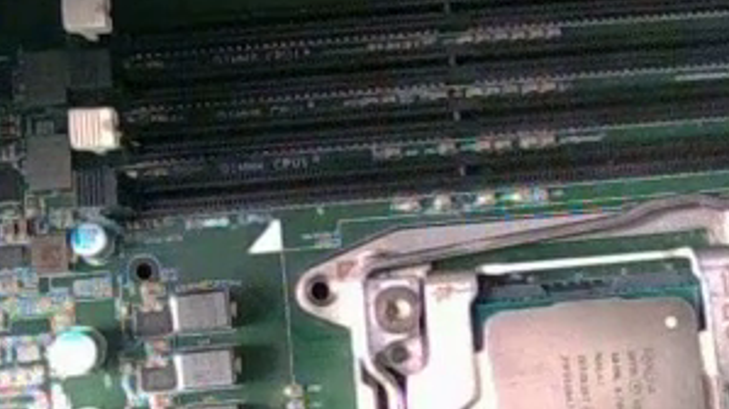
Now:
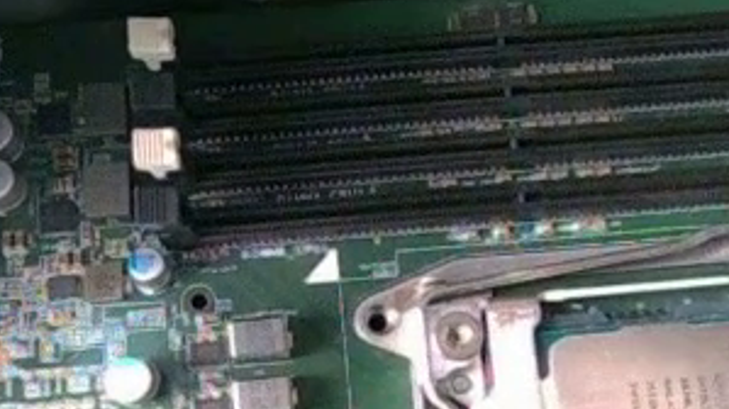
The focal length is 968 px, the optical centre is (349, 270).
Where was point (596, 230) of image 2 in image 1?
[537, 200]
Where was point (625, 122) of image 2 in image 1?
[571, 91]
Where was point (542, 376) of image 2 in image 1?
[477, 349]
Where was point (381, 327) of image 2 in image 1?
[323, 296]
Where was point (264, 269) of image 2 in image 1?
[207, 238]
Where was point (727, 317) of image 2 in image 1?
[661, 291]
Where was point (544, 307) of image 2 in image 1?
[482, 281]
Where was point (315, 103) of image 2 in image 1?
[258, 70]
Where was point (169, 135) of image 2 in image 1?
[106, 115]
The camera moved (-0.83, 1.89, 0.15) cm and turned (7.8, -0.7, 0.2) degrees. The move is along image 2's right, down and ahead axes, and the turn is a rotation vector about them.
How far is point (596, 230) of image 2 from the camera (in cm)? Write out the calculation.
Same point in image 1: (537, 200)
Lens distortion: small
With the camera's turn undone = (537, 200) rotated by (-7.8, 0.7, -0.2) degrees = (549, 331)
Disparity in y = 331 − 230 = 101 px
Pixels from centre = 331 − 270 = 61 px
Depth = (focal length × move down − pixels from centre × move ahead) ÷ disparity = (968 × 1.89 − 61 × 0.15) ÷ 101 = (1829.52 − 9.15) ÷ 101 = 1820.37 ÷ 101 = 18.0 cm
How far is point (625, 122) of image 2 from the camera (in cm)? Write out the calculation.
Same point in image 1: (571, 91)
Lens distortion: small
With the camera's turn undone = (571, 91) rotated by (-7.8, 0.7, -0.2) degrees = (580, 224)
Disparity in y = 224 − 122 = 102 px
Pixels from centre = 224 − 270 = -46 px
Depth = (focal length × move down − pixels from centre × move ahead) ÷ disparity = (968 × 1.89 − (-46) × 0.15) ÷ 102 = (1829.52 − (-6.9)) ÷ 102 = 1836.42 ÷ 102 = 18.0 cm
